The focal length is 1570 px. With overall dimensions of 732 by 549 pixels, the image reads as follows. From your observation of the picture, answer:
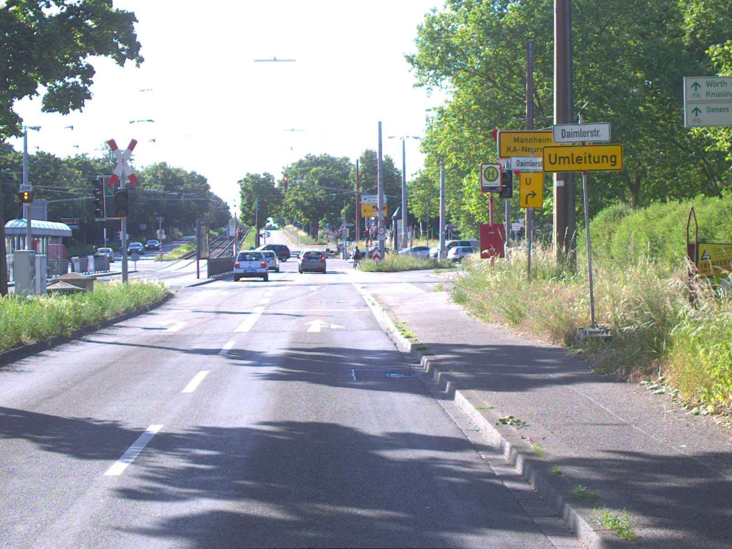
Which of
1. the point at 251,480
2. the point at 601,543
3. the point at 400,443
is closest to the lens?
the point at 601,543

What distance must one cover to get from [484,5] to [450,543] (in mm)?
73455

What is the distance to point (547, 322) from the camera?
22414 millimetres

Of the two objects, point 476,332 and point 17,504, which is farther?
point 476,332

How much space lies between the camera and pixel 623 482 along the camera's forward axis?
32.3ft

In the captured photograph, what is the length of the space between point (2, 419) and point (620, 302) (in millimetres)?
9691

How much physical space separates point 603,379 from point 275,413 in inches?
156

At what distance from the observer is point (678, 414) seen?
518 inches

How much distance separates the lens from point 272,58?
58.6 metres

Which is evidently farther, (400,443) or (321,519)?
(400,443)

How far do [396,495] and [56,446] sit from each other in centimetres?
350

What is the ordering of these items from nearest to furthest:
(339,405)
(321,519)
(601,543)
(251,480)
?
1. (601,543)
2. (321,519)
3. (251,480)
4. (339,405)

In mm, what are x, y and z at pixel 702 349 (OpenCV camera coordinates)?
(3076, 681, 14411)

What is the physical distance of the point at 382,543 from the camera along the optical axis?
27.2ft

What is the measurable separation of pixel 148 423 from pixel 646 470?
5.11m

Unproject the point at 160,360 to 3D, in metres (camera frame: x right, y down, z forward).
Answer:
(-2.79, 1.16, 21.30)

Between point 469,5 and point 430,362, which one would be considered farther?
point 469,5

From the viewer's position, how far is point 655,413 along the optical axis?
13363 mm

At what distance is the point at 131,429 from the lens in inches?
528

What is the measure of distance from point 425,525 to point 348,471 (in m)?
2.06

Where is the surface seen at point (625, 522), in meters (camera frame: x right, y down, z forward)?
(1.36, 1.29, 8.22)

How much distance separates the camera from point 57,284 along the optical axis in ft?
112

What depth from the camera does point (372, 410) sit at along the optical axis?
1503 cm
